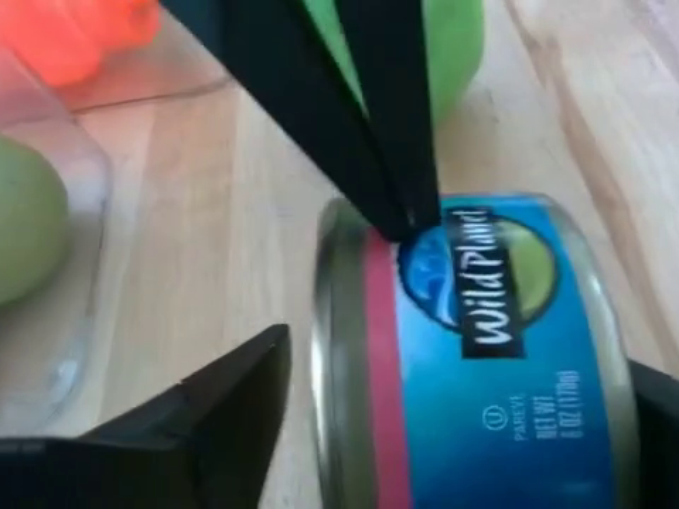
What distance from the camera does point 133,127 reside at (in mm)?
255

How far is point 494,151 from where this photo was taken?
183mm

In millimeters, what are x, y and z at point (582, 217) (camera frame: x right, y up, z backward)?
(87, 13, -159)

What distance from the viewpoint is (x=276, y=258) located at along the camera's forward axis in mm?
186

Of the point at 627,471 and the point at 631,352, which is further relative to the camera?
the point at 631,352

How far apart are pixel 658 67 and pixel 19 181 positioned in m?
0.260

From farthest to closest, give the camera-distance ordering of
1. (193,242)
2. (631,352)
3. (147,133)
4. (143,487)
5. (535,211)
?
1. (147,133)
2. (193,242)
3. (631,352)
4. (535,211)
5. (143,487)

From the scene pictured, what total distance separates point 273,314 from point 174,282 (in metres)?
0.050

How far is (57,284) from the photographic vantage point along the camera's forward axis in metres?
0.212

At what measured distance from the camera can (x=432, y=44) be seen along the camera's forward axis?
0.142 metres

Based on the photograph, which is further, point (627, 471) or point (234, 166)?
point (234, 166)

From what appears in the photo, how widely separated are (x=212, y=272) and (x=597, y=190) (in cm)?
15.3

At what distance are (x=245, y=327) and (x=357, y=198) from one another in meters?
0.116

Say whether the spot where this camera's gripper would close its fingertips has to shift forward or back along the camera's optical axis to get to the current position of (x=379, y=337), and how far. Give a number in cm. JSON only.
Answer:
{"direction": "back", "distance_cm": 4.3}

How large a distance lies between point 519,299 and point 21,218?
187 mm

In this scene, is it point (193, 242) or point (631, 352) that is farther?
point (193, 242)

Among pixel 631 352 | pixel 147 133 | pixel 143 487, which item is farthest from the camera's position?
pixel 147 133

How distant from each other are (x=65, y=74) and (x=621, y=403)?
27.9cm

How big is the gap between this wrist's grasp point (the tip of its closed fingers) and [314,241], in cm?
8.5

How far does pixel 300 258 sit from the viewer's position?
18.3 centimetres

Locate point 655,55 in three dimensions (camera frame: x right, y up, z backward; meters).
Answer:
(0.133, 0.084, -0.185)

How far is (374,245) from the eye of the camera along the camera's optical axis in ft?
0.243

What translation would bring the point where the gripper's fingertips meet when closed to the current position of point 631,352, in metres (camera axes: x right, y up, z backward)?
(0.072, -0.009, -0.024)

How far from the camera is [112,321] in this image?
193 millimetres

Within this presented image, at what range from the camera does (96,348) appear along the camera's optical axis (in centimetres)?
18.8

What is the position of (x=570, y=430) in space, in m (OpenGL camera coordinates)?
(0.032, -0.024, -0.060)

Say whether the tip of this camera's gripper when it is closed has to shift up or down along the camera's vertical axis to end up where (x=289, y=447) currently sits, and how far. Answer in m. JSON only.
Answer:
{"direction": "down", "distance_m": 0.042}
